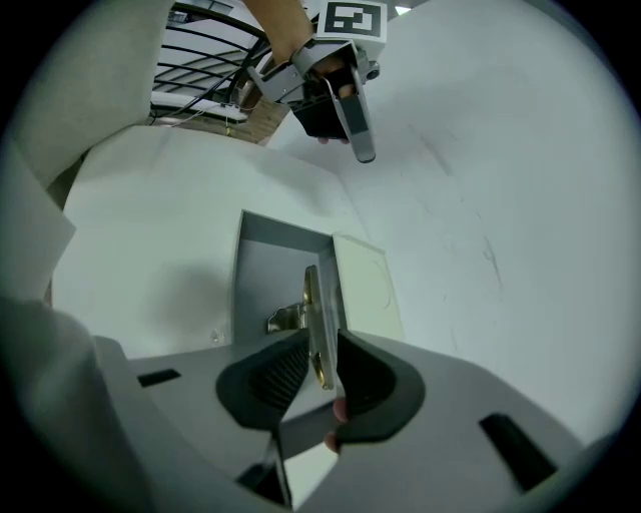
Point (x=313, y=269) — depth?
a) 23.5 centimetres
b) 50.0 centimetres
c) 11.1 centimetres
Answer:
a
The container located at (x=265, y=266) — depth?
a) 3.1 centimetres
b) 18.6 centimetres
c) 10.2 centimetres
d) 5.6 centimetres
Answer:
b
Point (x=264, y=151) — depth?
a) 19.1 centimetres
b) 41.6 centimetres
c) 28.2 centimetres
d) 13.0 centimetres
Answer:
c
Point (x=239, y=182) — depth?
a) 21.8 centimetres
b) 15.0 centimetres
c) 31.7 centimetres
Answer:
a
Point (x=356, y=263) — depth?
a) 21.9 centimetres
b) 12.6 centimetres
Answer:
a
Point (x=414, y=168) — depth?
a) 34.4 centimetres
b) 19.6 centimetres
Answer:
a
